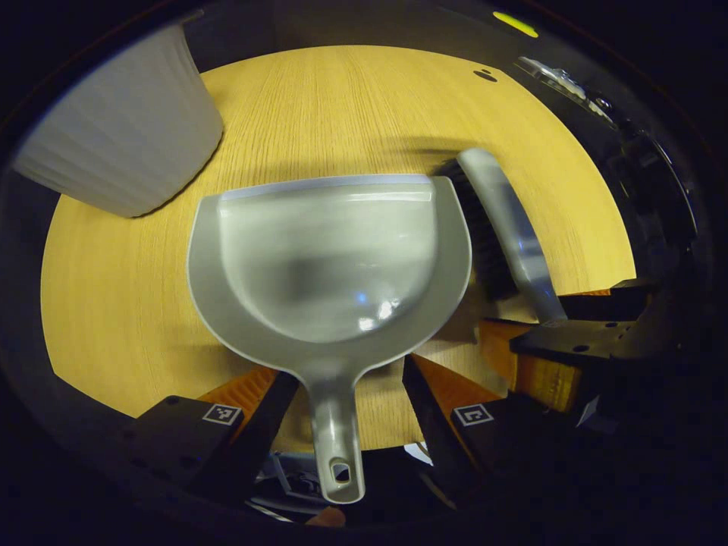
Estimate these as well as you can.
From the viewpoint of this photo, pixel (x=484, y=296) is 6.0 inches away.
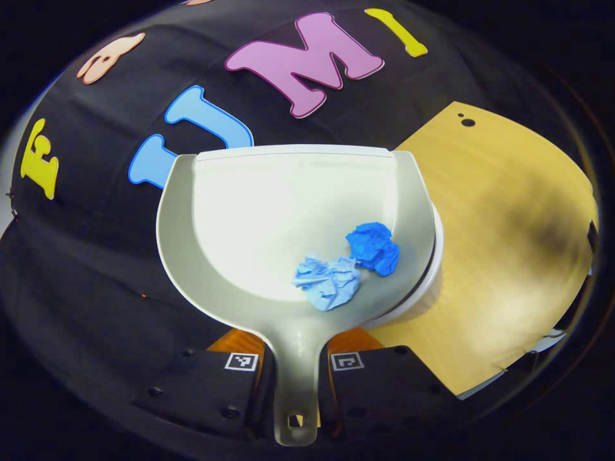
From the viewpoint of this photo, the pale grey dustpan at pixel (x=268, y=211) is 5.4 inches away.
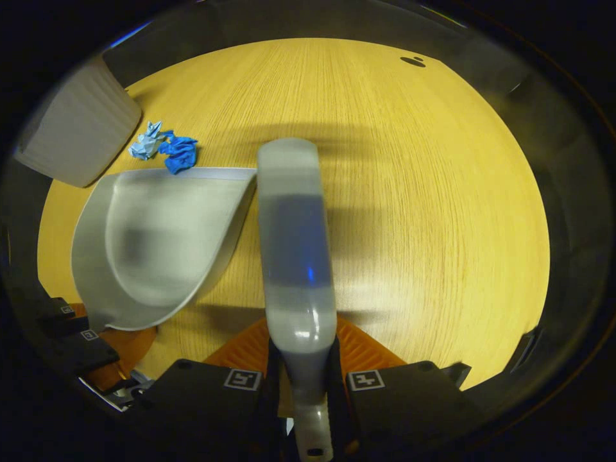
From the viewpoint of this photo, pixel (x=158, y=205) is 6.3 inches away.
